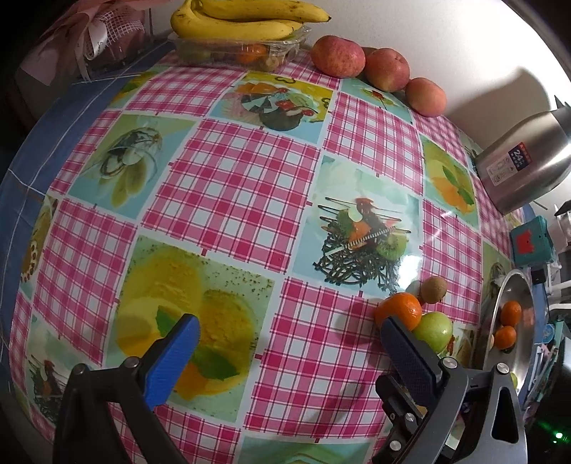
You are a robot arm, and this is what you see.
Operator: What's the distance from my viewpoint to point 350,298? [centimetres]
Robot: About 16.4 cm.
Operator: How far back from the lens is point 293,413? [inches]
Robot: About 5.2 in.
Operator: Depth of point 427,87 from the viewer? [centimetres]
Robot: About 21.6 cm.
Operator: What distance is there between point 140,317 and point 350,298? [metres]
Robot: About 0.163 m.
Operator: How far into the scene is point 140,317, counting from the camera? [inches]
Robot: About 5.1 in.
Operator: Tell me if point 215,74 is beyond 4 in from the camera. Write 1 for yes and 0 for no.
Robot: 1
